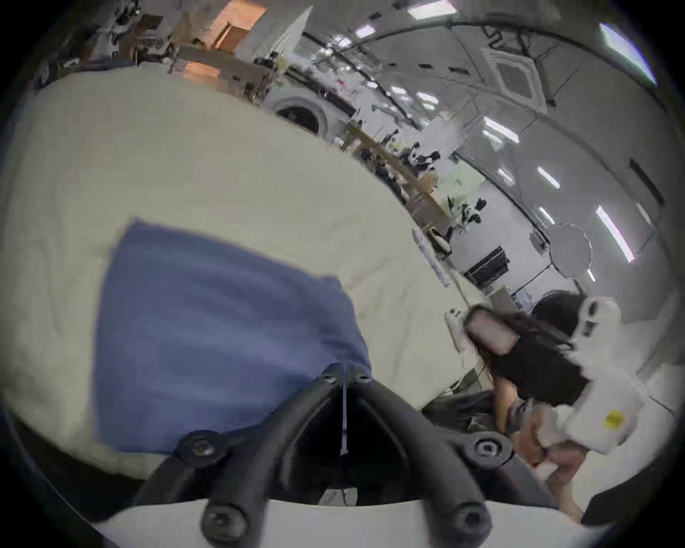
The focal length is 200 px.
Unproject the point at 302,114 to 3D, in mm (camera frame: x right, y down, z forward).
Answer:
(-275, -1086, 1085)

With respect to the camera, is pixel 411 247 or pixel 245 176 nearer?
pixel 245 176

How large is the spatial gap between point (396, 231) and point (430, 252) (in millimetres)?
293

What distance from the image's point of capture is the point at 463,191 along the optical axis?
13.479ft

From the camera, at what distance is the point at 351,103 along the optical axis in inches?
42.71

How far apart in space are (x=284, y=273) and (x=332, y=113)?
141.6cm

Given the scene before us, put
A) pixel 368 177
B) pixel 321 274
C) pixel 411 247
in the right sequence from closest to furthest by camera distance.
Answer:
pixel 321 274
pixel 411 247
pixel 368 177

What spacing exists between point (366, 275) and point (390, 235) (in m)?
0.284

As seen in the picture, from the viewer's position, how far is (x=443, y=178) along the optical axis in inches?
183.41

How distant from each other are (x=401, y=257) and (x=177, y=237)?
0.496 meters

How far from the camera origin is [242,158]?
30.8 centimetres

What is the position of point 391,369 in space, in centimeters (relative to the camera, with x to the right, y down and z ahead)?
(6.6, 12.8, 24.9)

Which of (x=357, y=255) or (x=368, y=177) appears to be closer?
(x=357, y=255)

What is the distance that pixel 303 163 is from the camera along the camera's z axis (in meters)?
0.487

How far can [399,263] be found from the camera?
49.2 cm

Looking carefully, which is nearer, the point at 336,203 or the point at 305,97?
the point at 336,203

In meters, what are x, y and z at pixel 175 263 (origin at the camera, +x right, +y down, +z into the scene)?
(-0.148, -0.010, 0.140)

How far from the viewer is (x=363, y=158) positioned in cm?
581.2

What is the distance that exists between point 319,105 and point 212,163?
4.043ft

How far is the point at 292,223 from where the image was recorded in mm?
293

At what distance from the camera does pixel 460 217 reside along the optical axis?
3462 mm

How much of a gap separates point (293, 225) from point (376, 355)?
218 mm

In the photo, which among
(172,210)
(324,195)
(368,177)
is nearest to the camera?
(172,210)
